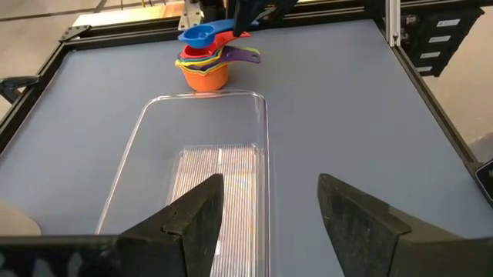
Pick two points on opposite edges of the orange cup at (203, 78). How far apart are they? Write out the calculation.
Actual span ≈ 7.3 cm
Opposite edges: (187, 80), (228, 76)
Span in the image = √((228 - 187)² + (80 - 76)²) = 41 px
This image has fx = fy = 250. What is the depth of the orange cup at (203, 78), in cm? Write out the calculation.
Distance from the camera = focal length · actual span / span in the image = 250 · 7.3 / 41 = 44.5 cm
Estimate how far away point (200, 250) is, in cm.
7.3
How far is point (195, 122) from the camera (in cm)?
41.5
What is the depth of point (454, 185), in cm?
31.4
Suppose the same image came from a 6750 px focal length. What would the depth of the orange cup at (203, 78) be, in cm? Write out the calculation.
Distance from the camera = focal length · actual span / span in the image = 6750 · 7.3 / 41 = 1201.8 cm
